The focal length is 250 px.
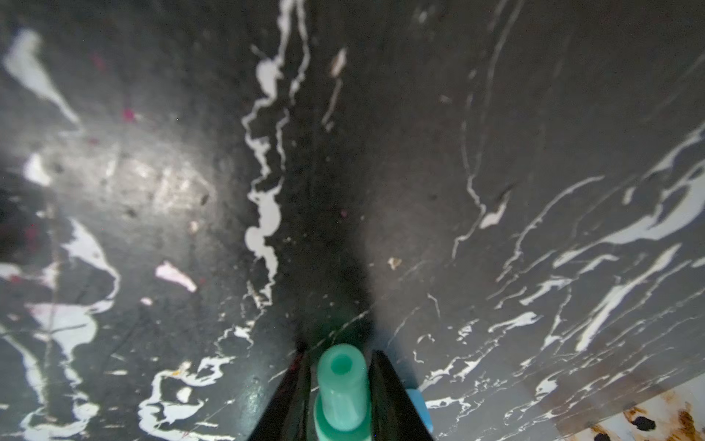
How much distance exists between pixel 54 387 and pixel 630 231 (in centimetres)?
20.2

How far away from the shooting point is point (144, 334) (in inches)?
2.95

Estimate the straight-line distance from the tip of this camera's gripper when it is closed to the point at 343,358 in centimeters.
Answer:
1.2

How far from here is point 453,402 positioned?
6.02 inches

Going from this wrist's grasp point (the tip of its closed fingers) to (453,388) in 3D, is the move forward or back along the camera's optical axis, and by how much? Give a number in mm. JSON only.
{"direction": "forward", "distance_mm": 45}

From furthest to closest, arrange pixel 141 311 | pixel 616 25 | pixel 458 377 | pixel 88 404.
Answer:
pixel 458 377 > pixel 88 404 > pixel 141 311 > pixel 616 25

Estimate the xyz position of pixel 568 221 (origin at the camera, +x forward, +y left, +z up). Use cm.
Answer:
(7.6, -7.0, 0.1)

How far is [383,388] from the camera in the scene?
7.6 cm

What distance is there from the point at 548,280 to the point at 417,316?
5.2 cm

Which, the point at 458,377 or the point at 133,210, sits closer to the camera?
the point at 133,210

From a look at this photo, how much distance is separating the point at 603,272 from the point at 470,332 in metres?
0.05

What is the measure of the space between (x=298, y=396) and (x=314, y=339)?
0.061 feet

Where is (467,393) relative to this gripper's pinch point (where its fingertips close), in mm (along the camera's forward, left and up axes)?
(52, -75, -44)

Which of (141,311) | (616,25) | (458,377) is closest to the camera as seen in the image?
(616,25)

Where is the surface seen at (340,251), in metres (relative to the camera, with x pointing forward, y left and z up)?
(0.069, 0.001, -0.007)

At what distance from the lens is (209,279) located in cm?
6.7

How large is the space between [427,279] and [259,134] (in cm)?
6.5

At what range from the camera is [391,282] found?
8.0cm

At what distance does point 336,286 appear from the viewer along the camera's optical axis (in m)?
0.08

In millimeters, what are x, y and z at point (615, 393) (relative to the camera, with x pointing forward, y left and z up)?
(202, -225, -130)

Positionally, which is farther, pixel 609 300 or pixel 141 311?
pixel 609 300

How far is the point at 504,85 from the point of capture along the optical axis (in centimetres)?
5.0

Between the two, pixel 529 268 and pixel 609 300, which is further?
pixel 609 300

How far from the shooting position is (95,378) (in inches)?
3.29

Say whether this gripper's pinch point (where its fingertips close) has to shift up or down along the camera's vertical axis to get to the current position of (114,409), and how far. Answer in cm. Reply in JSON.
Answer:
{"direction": "down", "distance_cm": 1.8}

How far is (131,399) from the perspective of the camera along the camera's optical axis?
9.5 cm

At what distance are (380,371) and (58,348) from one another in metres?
0.10
